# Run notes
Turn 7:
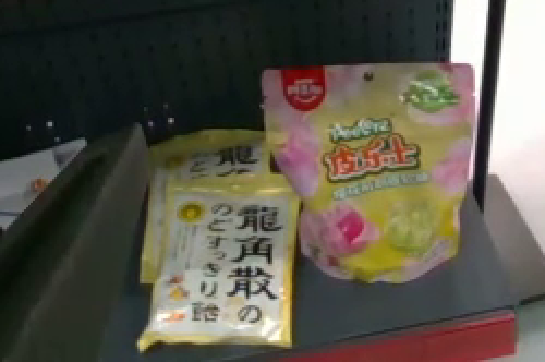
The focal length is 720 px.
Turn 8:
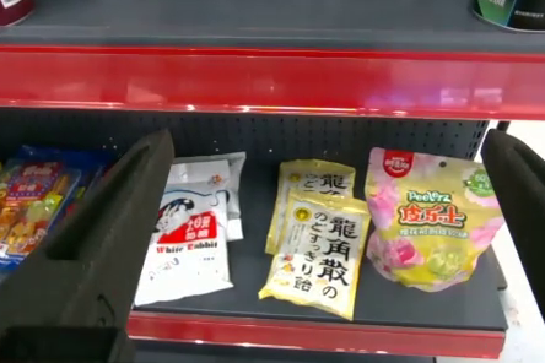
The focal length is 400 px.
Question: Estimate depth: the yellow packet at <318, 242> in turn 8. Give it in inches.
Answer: 23.7

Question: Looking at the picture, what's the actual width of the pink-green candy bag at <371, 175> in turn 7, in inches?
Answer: 6.3

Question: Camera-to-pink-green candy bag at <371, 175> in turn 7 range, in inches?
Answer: 23.8

